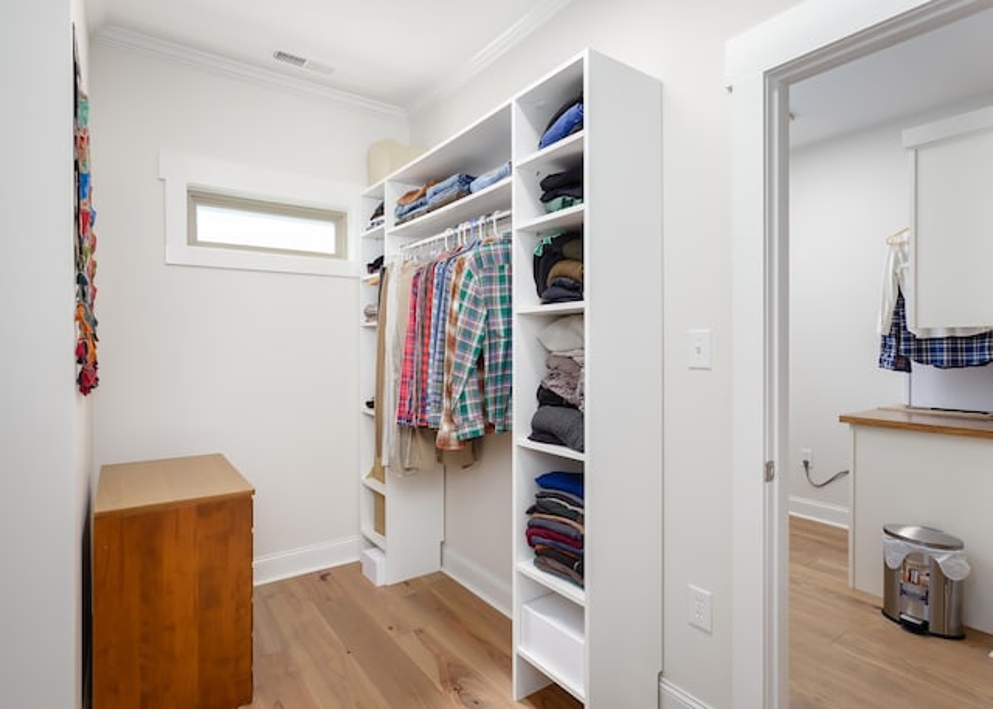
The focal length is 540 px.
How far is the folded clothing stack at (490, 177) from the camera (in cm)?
216.2
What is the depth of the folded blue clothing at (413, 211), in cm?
265.4
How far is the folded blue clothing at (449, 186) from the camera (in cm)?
235.5
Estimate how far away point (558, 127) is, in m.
1.720
